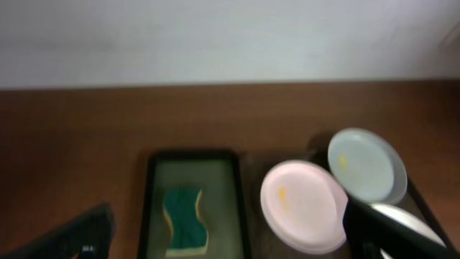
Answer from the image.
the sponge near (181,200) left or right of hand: Left
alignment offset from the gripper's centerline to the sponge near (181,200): 9.2 centimetres to the left and 23.8 centimetres down
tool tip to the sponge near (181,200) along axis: 26.4 centimetres
